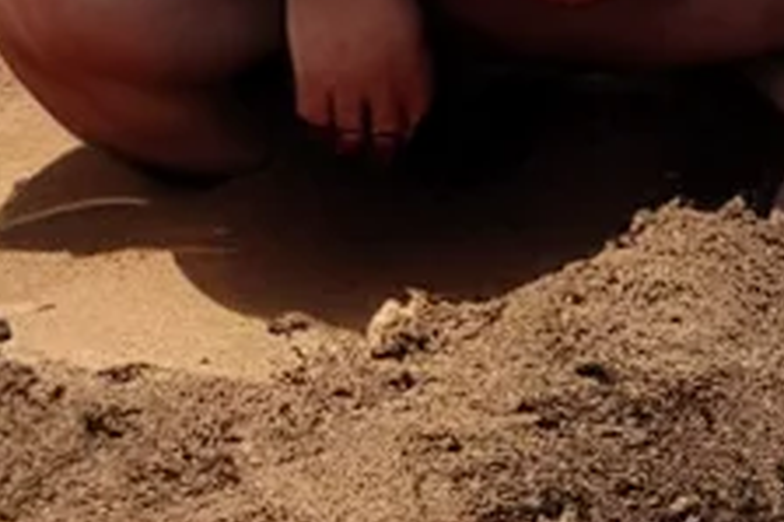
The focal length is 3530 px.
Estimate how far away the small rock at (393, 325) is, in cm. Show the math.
Endpoints: (396, 297), (396, 359)
Physical size ≈ 5.1 cm
Apparent size = 359 - 297 = 62 px
Distance from the camera = focal length · physical size / apparent size = 3530 · 5.1 / 62 = 290.4 cm
